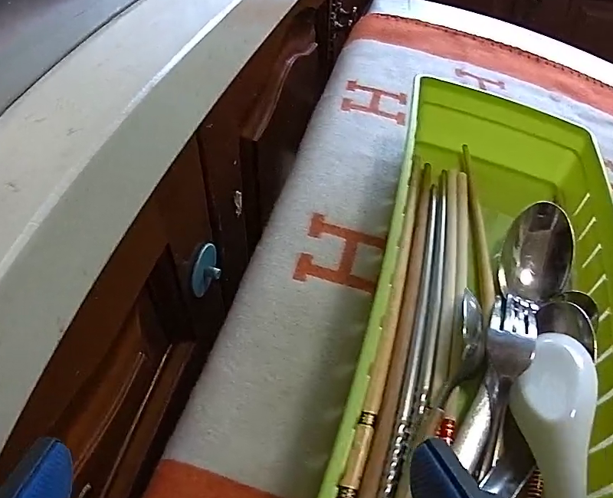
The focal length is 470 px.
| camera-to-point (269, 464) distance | 16.1 cm. |
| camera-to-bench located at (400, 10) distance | 46.9 cm. |
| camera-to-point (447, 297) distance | 20.9 cm. |
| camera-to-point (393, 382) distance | 18.0 cm. |
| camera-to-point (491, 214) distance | 25.5 cm. |
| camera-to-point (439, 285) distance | 21.3 cm. |
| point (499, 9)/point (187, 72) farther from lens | Point (499, 9). |
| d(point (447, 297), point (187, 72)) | 14.7 cm. |
